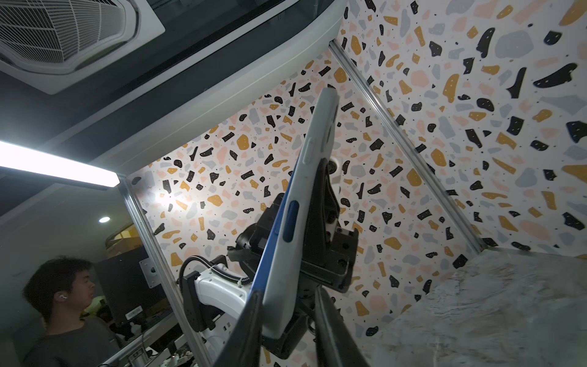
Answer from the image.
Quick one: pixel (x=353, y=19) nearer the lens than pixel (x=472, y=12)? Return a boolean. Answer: False
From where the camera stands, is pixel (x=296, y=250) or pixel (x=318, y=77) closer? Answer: pixel (x=296, y=250)
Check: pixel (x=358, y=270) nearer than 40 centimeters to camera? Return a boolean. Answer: False
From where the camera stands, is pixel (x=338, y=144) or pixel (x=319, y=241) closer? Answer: pixel (x=319, y=241)
